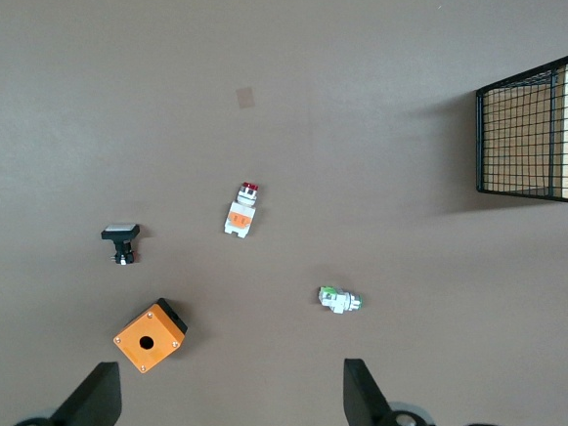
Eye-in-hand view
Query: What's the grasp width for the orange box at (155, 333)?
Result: Around 0.095 metres.
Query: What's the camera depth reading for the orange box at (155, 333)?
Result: Around 0.566 metres.
